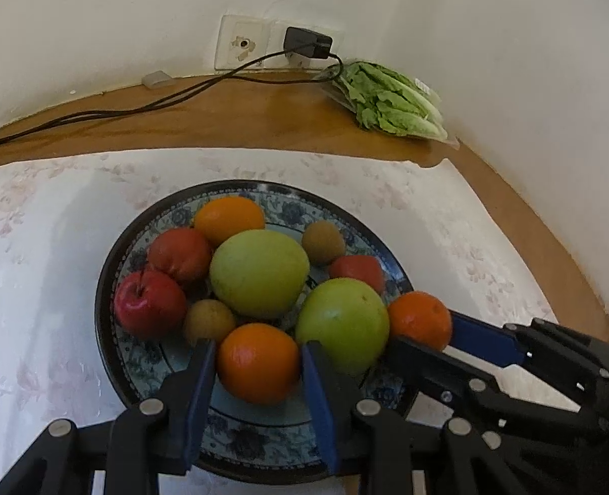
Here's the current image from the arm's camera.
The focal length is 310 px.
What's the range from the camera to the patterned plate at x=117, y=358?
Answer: 10.4 centimeters
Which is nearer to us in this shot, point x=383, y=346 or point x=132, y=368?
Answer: point x=132, y=368
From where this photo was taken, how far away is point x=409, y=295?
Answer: 14.6 centimeters
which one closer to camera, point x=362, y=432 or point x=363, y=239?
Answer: point x=362, y=432
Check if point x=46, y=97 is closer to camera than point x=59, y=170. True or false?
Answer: false
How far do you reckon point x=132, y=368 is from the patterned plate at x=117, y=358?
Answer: 0.8 centimeters
